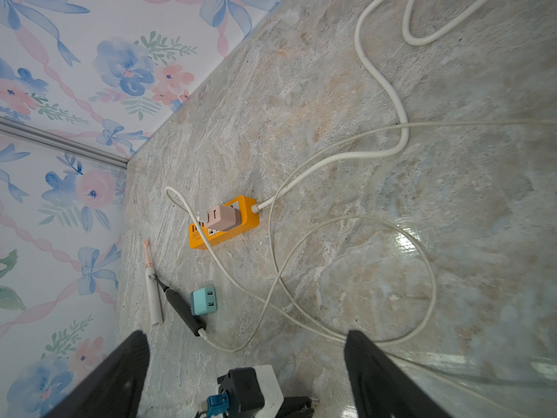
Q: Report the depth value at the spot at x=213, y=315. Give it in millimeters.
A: Around 418 millimetres.
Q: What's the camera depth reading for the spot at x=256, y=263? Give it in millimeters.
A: Around 382 millimetres.
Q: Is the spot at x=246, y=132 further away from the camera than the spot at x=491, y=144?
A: Yes.
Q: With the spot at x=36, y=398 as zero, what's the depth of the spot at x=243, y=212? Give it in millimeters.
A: Around -148 millimetres.
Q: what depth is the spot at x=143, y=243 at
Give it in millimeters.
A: Around 603 millimetres.
